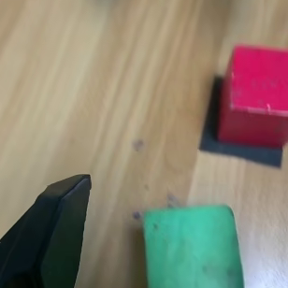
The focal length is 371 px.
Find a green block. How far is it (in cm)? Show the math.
Location: (192, 254)
Endpoints: (146, 258), (239, 251)
Apparent size = √((239 - 146)² + (258 - 251)²) = 93 px
Actual size ≈ 3.9 cm
Distance from the camera = focal length · actual size / apparent size = 371 · 3.9 / 93 = 15.6 cm
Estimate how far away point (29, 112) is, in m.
0.223
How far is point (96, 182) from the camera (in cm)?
20.7
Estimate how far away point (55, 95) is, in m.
0.227
